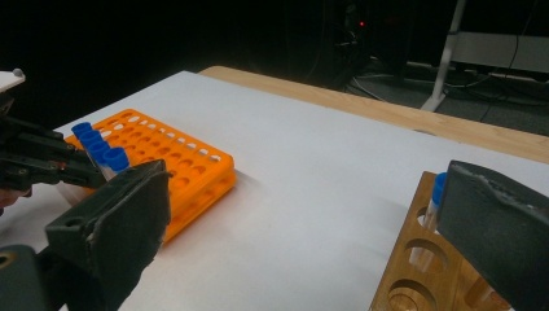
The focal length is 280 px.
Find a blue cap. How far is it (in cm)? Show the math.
Pixel: (115, 157)
Edges: (108, 163), (126, 154)
Apparent size = √((126 - 108)² + (163 - 154)²) = 20 px
Actual size ≈ 1.5 cm
Depth = focal length × actual size / apparent size = 280 × 1.5 / 20 = 21.0 cm
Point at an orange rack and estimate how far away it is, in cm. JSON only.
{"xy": [198, 165], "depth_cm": 31.1}
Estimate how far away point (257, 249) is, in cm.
27.5
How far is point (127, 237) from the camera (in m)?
0.066
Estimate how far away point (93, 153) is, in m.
0.229
